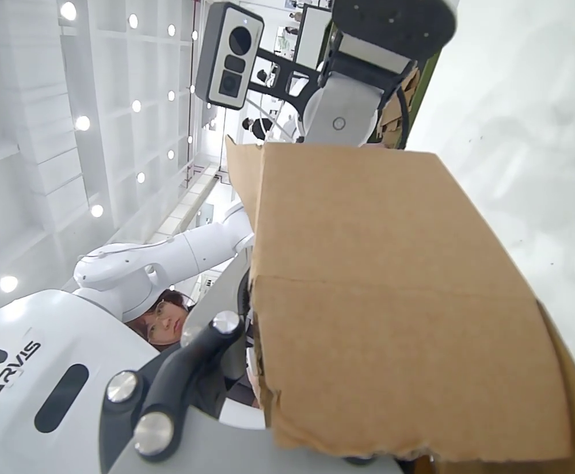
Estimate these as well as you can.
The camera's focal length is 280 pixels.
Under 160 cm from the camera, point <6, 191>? no
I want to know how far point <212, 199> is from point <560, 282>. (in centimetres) Roughly 688.5 cm.
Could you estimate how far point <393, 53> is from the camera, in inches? Roughly 5.8 in from the viewpoint.
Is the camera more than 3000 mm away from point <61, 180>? yes
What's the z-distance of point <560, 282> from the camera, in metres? 0.243 m.
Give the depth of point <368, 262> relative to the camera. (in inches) Looks like 3.0 in.
